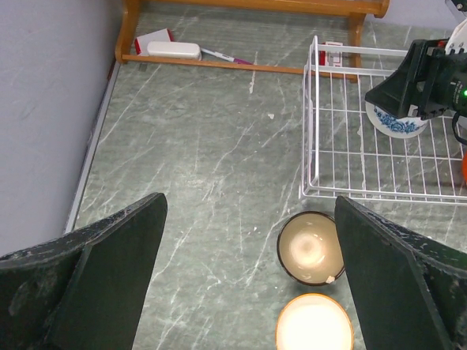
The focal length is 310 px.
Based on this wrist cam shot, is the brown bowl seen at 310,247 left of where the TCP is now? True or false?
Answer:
false
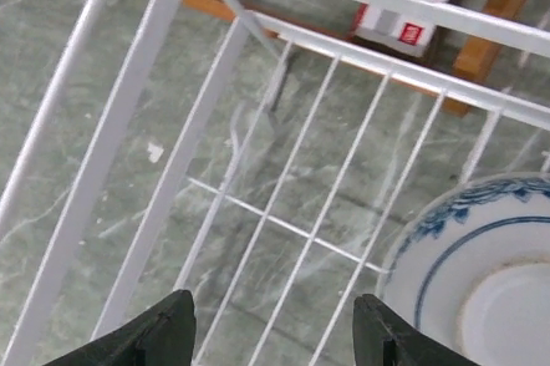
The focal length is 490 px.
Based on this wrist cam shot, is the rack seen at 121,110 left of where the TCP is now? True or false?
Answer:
true
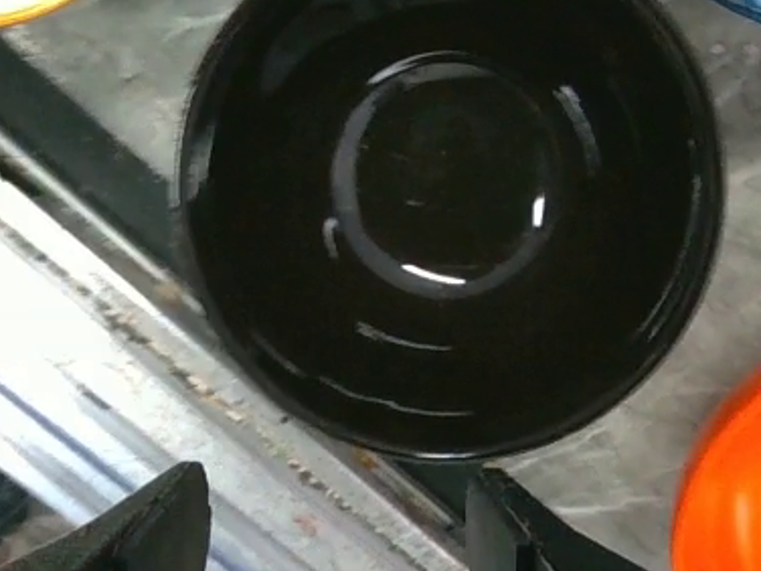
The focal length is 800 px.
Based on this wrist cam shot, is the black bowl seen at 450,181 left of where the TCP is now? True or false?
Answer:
false
